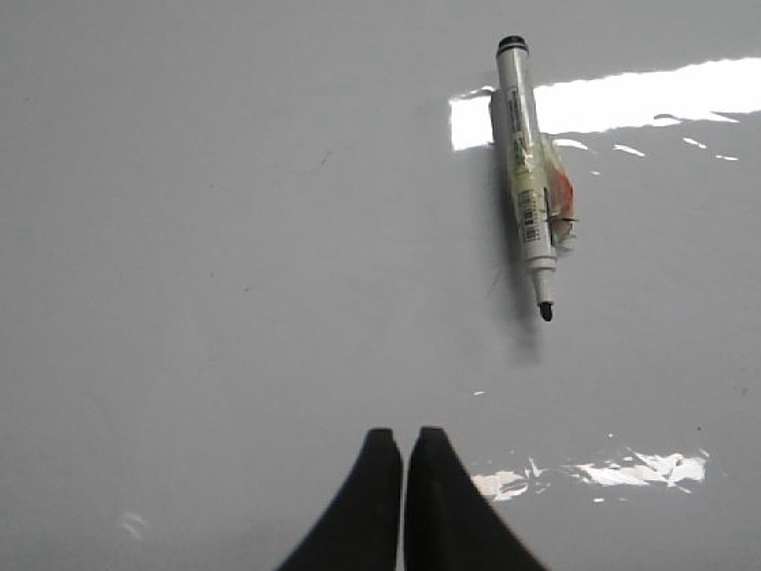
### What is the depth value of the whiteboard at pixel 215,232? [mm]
314

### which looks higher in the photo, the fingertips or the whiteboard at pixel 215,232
the whiteboard at pixel 215,232

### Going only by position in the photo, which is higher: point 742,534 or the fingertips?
the fingertips

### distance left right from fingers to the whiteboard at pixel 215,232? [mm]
86 to the left

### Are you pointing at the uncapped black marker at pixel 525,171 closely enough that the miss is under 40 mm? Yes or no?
no

